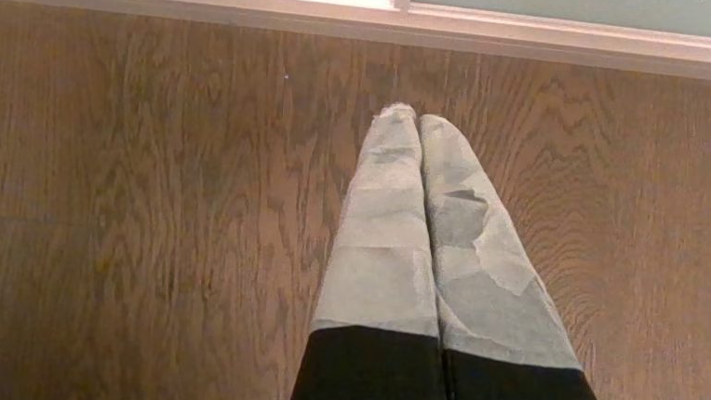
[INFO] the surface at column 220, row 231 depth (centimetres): 62.2
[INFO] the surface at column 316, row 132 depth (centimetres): 62.6
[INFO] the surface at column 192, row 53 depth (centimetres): 62.2
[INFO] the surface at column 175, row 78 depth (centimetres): 62.2
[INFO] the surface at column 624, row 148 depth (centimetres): 64.6
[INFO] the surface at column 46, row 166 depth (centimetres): 61.8
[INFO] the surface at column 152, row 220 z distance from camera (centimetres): 62.0
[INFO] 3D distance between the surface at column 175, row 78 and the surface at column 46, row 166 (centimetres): 16.1
